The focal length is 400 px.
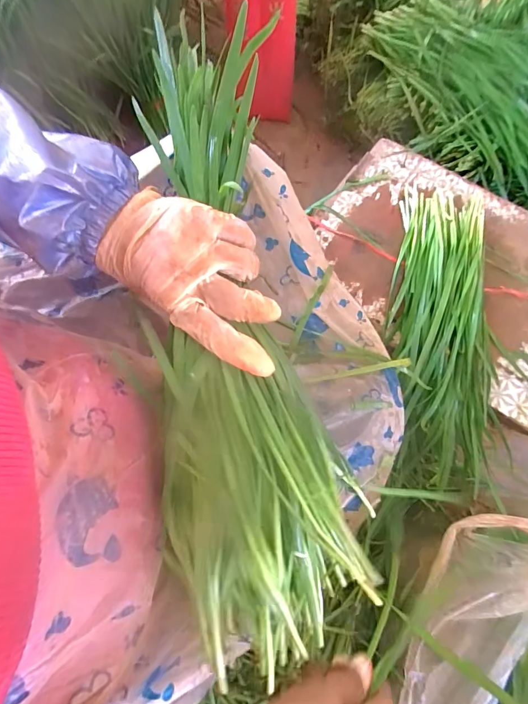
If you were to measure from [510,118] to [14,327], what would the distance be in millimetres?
844

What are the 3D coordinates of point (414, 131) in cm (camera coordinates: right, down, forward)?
(30.2, -44.2, 79.1)

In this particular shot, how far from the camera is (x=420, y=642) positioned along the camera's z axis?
14.84 inches

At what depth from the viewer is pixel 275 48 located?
997 millimetres

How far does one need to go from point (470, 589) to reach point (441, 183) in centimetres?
55.5

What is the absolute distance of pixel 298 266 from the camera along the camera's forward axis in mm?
449

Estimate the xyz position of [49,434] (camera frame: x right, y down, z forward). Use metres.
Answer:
(-0.131, 0.051, 0.248)

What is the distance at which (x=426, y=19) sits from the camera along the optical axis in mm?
747

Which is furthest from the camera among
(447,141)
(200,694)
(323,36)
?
(323,36)

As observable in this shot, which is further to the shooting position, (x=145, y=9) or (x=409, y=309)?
(x=145, y=9)

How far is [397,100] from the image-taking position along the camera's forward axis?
76.7 centimetres

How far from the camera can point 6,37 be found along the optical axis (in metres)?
0.644

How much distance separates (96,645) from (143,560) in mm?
52

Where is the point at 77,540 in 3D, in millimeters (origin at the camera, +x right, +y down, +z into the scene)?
(-109, 111, 235)

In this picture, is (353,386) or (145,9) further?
(145,9)

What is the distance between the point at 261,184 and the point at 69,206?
24.6cm

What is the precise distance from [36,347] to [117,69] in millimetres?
686

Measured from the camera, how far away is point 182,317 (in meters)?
0.257

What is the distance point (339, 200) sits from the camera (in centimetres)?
62.7

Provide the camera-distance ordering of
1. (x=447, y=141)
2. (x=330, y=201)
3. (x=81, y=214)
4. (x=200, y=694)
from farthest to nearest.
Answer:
(x=447, y=141) → (x=330, y=201) → (x=200, y=694) → (x=81, y=214)

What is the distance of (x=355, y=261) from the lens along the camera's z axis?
0.608 metres

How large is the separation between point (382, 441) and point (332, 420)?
0.074m

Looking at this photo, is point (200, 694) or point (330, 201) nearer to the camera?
point (200, 694)
